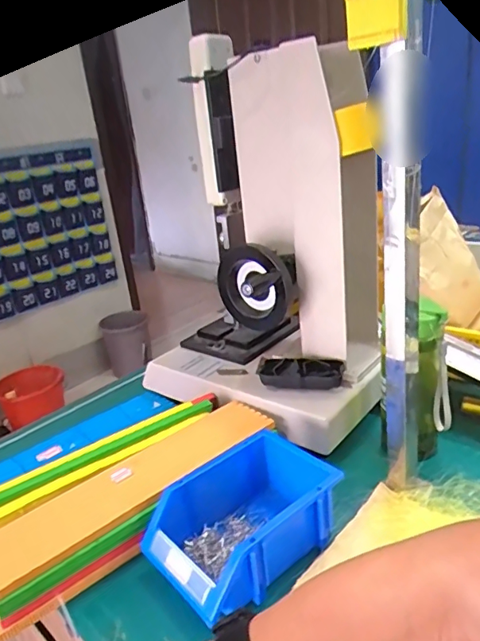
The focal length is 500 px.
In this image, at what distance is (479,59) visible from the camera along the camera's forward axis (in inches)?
49.85

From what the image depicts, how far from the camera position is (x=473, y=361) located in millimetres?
714

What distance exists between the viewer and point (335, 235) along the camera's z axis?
650 millimetres

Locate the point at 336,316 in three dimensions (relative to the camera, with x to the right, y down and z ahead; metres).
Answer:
(0.134, -0.005, 0.701)

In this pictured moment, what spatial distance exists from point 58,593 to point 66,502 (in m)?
0.095

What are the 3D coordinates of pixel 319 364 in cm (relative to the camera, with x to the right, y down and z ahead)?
(11.1, 6.2, 70.9)

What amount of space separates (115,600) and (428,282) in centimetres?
60.5

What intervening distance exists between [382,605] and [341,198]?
0.503 m

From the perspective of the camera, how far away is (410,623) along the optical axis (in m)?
0.200

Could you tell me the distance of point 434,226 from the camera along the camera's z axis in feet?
2.539

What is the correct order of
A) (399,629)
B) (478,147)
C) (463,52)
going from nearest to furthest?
(399,629), (463,52), (478,147)

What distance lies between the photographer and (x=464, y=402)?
713 millimetres

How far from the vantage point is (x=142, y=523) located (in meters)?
0.544

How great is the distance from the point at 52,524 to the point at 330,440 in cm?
33.5

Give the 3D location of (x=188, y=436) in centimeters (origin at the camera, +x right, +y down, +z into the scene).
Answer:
(-6.8, 15.4, 67.1)

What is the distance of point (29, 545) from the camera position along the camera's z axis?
1.650 ft

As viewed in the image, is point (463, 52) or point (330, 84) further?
point (463, 52)

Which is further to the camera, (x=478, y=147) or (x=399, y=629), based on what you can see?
(x=478, y=147)

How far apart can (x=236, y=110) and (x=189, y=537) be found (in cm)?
56.0

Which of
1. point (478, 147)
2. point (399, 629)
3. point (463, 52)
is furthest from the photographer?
point (478, 147)

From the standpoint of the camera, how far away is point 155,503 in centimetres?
54.4

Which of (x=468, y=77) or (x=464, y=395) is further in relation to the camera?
(x=468, y=77)

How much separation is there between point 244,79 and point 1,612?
2.174 feet
